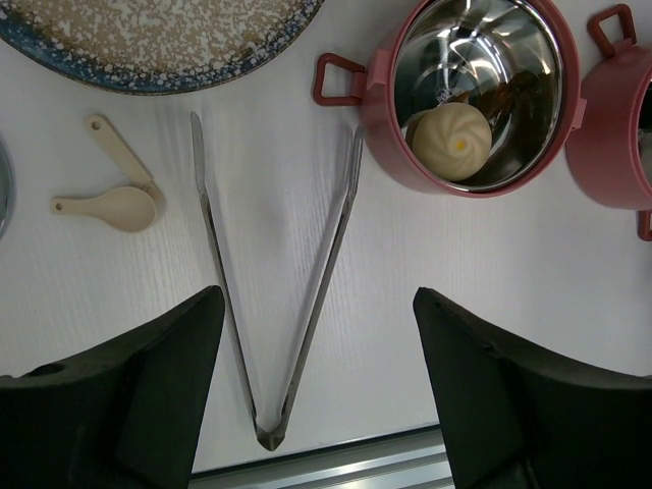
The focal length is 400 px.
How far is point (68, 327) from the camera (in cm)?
30.0
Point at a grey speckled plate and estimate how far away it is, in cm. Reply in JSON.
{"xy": [37, 40], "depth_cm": 25.1}
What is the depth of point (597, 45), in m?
0.34
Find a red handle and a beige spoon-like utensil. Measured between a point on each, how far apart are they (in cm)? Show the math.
Red handle: pixel (329, 58), depth ~ 29.7 cm
Beige spoon-like utensil: pixel (125, 208), depth ~ 28.5 cm
Difference across the image ~ 18.6 cm
Depth difference = 29.7 - 28.5 = 1.2 cm
Distance = sqrt(difference across the image**2 + depth difference**2) = sqrt(18.6**2 + 1.2**2) = 18.6 cm
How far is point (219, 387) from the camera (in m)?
0.33
